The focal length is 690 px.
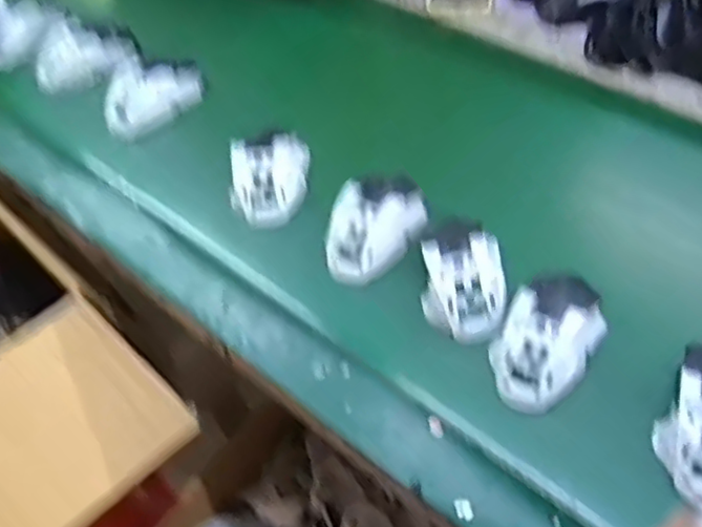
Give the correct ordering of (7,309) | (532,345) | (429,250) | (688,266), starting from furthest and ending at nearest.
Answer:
(7,309), (688,266), (429,250), (532,345)

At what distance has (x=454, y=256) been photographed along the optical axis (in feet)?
1.744

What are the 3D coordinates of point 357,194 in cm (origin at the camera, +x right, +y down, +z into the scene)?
(0.9, -5.8, 59.1)

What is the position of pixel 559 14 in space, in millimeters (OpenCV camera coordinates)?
(239, -282, 756)

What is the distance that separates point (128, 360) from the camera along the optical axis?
695 millimetres

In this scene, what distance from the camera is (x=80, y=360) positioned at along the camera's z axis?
2.261ft

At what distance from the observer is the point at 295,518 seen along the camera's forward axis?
0.816 m

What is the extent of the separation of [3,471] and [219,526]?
319 mm

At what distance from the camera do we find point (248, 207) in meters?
0.649

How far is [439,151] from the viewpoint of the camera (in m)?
0.754

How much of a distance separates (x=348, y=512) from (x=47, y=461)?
1.074 ft

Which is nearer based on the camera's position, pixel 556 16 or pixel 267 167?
pixel 267 167

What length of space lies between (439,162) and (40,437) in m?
0.467

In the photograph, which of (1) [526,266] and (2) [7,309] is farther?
(2) [7,309]

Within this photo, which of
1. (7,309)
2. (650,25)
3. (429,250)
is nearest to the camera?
(429,250)

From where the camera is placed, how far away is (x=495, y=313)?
51.8cm

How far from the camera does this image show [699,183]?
1.936 ft

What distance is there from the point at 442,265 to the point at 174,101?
39.3 cm

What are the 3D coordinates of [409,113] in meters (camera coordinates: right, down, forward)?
(0.071, -0.169, 0.782)

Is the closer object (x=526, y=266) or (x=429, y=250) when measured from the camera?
(x=429, y=250)

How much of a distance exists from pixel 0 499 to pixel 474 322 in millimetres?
435

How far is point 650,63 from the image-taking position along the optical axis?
0.677 m

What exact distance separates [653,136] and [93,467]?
59.0cm
